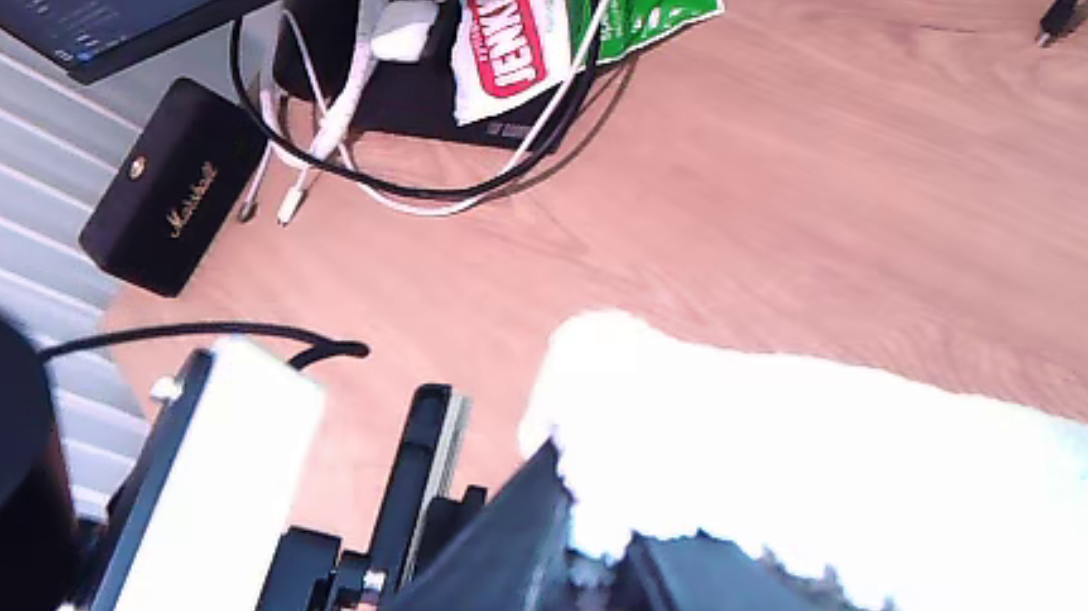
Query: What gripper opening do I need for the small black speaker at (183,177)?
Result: 0.089m
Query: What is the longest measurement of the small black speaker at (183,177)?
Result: 0.156m
